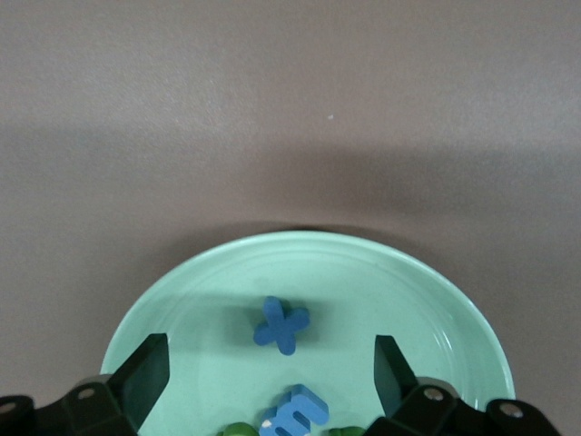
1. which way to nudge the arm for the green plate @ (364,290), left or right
To grasp the green plate @ (364,290), the jaws have to slide right.
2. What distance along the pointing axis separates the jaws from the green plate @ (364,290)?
The green plate @ (364,290) lies ahead of the gripper tips, along the gripper axis, by 1.3 cm.
